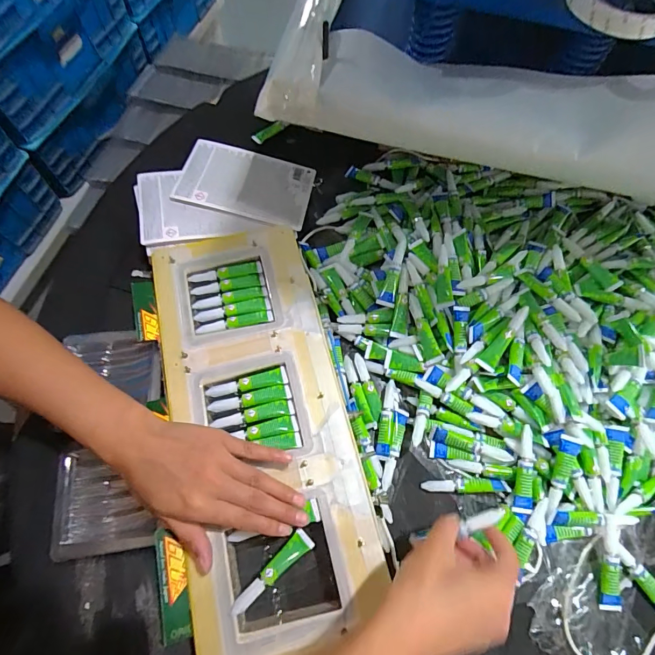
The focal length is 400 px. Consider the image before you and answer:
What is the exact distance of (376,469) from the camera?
0.40 metres

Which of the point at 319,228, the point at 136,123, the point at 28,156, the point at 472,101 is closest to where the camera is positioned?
the point at 472,101

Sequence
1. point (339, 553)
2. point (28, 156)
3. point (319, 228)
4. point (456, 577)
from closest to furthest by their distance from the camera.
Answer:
point (456, 577), point (339, 553), point (319, 228), point (28, 156)

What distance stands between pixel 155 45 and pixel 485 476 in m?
1.00

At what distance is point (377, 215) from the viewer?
1.671 ft

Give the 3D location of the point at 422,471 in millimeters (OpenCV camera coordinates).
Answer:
(99, 150, 412)

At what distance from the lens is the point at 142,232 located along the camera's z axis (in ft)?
1.55

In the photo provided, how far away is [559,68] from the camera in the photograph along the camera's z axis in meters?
0.38

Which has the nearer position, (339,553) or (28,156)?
(339,553)

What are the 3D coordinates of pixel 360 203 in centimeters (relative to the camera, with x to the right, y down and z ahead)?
(4.3, -16.5, 52.6)

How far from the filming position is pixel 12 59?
1.918 ft

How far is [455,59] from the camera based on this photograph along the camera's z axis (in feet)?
1.32

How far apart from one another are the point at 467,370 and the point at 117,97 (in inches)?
33.09

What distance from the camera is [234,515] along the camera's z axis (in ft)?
1.08

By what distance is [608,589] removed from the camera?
1.182 ft

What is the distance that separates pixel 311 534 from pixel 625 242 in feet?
1.63

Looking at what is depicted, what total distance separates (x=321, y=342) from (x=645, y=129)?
358mm

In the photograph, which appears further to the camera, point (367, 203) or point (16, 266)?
point (16, 266)

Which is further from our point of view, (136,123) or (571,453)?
(136,123)

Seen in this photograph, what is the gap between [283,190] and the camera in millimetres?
538

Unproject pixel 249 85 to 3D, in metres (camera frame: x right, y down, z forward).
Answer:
(-0.122, -0.381, 0.622)

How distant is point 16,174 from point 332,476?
69.4cm

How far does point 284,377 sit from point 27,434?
0.26 meters
